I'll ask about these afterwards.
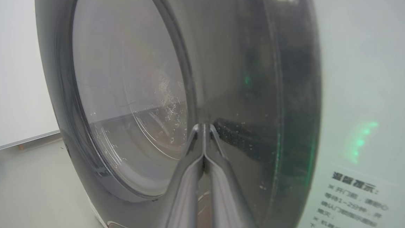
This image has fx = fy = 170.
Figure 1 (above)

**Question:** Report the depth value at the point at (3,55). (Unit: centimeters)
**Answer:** That's 64.5 centimeters.

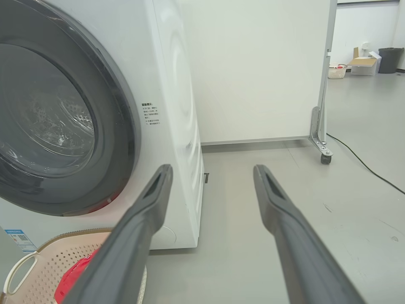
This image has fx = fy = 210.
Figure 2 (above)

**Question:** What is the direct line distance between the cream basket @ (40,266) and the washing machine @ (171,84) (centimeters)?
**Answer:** 55.5 centimeters or so.

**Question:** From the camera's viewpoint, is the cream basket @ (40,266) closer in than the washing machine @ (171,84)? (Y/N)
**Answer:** N

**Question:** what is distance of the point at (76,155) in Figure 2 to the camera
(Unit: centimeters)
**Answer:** That's 46.8 centimeters.

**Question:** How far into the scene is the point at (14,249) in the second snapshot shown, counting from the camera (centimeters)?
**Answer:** 71.4 centimeters, roughly.

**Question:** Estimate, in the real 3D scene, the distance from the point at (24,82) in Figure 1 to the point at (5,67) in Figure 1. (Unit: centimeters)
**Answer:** Just about 8.9 centimeters.

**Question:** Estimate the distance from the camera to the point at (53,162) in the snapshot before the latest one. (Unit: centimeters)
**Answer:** About 76.5 centimeters.

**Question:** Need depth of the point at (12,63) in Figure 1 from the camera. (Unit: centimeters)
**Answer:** Close to 67.0 centimeters.

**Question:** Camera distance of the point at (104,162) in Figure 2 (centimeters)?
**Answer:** Somewhere near 42.7 centimeters.

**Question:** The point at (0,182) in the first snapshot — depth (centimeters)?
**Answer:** The depth is 61.4 centimeters.

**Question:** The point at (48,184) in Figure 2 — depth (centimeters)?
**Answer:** Roughly 45.9 centimeters.

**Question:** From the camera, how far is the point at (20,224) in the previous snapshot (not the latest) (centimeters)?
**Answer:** 47.9 centimeters from the camera.

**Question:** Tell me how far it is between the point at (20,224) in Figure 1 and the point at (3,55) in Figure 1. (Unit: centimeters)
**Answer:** Estimated: 66.2 centimeters.

